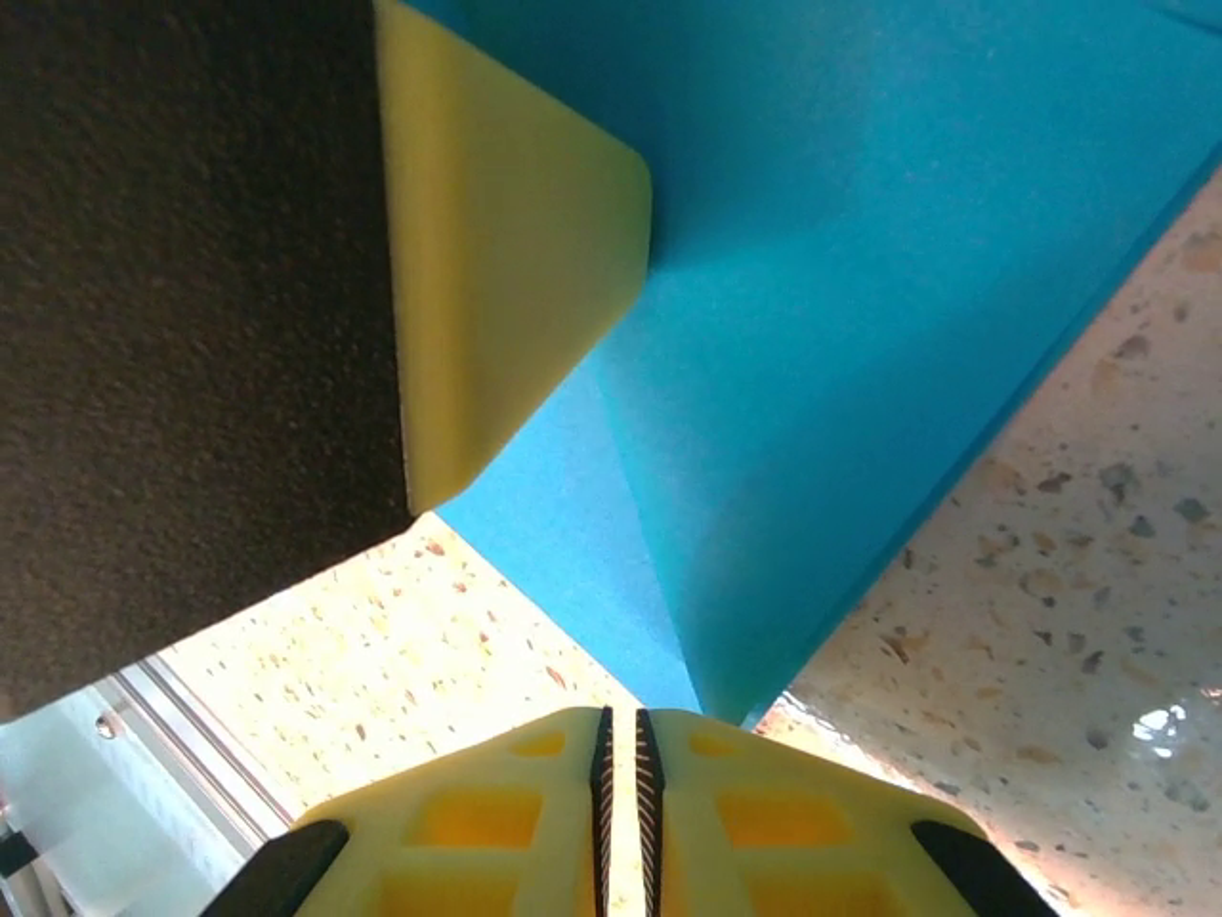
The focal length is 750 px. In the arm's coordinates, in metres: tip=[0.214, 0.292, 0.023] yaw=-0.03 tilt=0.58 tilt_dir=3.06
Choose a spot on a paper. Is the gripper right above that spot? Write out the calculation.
Paper: at (860, 287)
Going straight down, the gripper lands at: (687, 671)
Offset right in the picture ≈ 0.017 m
Offset up in the picture ≈ 0.055 m
Picture right, in the arm's axes = (cos(yaw), sin(yaw)) = (cos(-0.03), sin(-0.03)) = (1.000, -0.030)
Picture up, in the arm's axes = (-sin(yaw), cos(yaw)) = (0.030, 1.000)
Move = offset right · picture right + offset up · picture up = 0.017 · (1.000, -0.030) + 0.055 · (0.030, 1.000) = (0.019, 0.054) m
Target = tip + move = (0.214, 0.292) + (0.019, 0.054) = (0.233, 0.346) m
Length of the move = √(0.019² + 0.054²) = 0.057 m
Lined up (within 0.02 m)? 0.057 ≥ 0.02, so no
